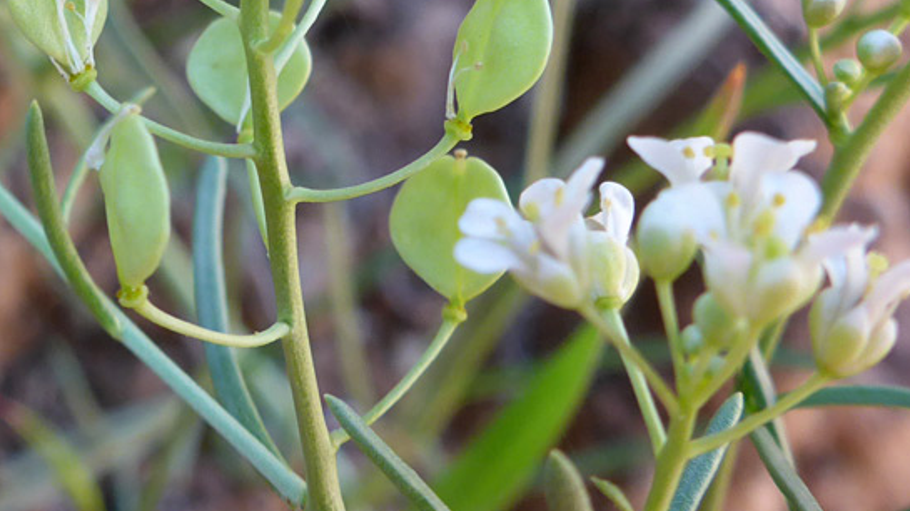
- Please tell me the depth of the white flower at (556, 239) as seen from the camera.
- 5.1 cm.
- Under 3 cm from the camera, point (438, 212)?
- No.
- distance camera the thin stem at (376, 182)
- 5.4 cm.
- Guess how far the green seed pod at (136, 201) is from the lens.
- 5.6 cm.
- camera to the slender leaf at (217, 301) distance pls
- 6.6 cm.
- I'd like the distance from the camera to point (438, 211).
- 5.9 cm.
- Along the viewing direction, how far away is point (770, 182)?
- 5.0 cm.
- Camera distance of point (551, 271)?
- 5.1 cm.
